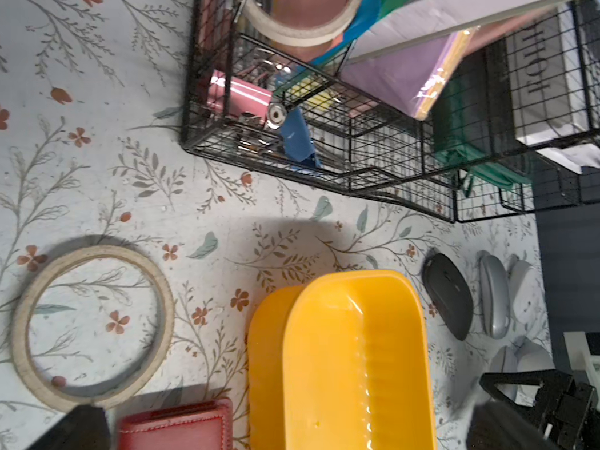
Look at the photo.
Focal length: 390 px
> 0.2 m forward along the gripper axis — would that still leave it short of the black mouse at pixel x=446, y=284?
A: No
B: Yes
B
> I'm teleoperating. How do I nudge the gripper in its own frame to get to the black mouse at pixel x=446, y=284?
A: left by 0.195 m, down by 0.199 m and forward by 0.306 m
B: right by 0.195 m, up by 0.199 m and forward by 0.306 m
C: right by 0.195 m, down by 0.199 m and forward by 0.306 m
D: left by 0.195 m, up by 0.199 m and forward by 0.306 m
C
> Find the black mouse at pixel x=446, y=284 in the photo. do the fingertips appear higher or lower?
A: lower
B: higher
A
